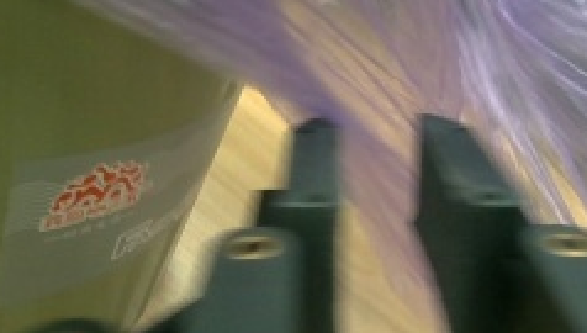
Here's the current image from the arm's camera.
How far does the camera sit from the white label at [104, 203]? I need it in cm.
=> The camera is 14.0 centimetres from the white label at [104, 203].
Looking at this photo, what's the depth of the point at [97, 270]? I need it in cm.
=> 14.9 centimetres.
Which of the point at [457, 262] or the point at [144, 191] is the shorter distance from the camera?
=> Pretty sure it's the point at [457, 262].
How far away from the viewer does the point at [452, 141] sit? I need it in cm.
=> About 9.2 centimetres from the camera.
The point at [462, 309] is how far from the camera? I need it in cm.
=> 7.8 centimetres or so.
Find the depth of the point at [159, 191]. I need it in cm.
=> It's about 14.9 centimetres away.
How far into the scene is the point at [529, 270], counting from the camera? I need it in cm.
=> It's about 6.6 centimetres away.
